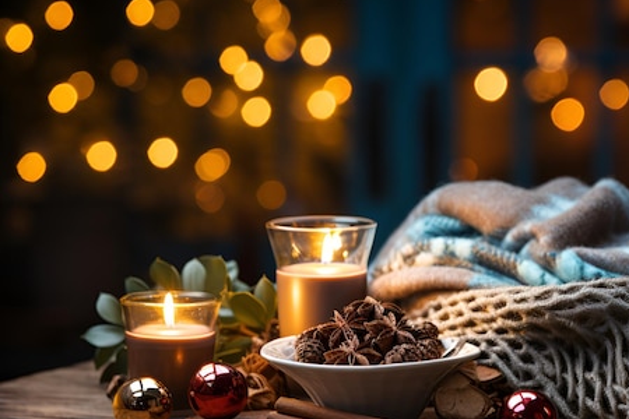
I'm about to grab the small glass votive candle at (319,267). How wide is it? The physical width of the small glass votive candle at (319,267) comes out to 0.3 feet.
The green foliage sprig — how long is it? The overall length of the green foliage sprig works out to 0.5 feet.
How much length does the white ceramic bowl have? Based on the photo, the length of the white ceramic bowl is estimated at 0.4 feet.
